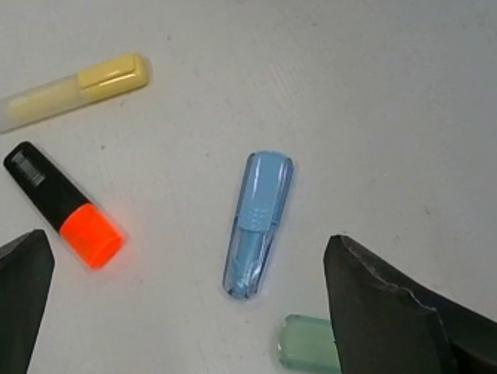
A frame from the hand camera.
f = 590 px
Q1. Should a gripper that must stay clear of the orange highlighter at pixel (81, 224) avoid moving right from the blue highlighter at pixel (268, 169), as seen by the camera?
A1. No

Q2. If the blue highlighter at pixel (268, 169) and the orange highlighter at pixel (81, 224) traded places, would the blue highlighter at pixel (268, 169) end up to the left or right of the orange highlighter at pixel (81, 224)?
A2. Left

